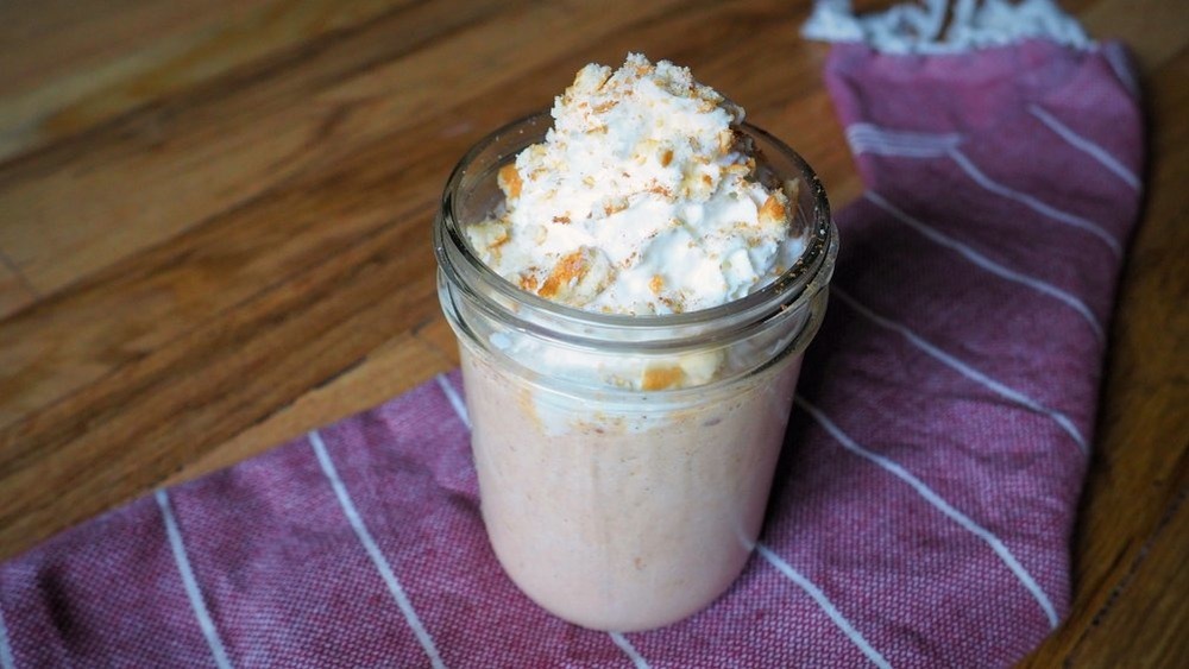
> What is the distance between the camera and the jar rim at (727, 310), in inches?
Roughly 11.9 inches from the viewpoint.
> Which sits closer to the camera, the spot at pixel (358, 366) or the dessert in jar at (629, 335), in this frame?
The dessert in jar at (629, 335), it seems.
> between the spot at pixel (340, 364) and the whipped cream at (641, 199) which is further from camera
The more distant is the spot at pixel (340, 364).
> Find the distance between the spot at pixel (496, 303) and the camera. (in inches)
Looks like 12.4 inches.
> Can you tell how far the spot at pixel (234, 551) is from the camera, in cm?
That's 38.2 centimeters.
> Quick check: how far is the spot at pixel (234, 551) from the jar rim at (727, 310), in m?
Estimated: 0.150 meters.
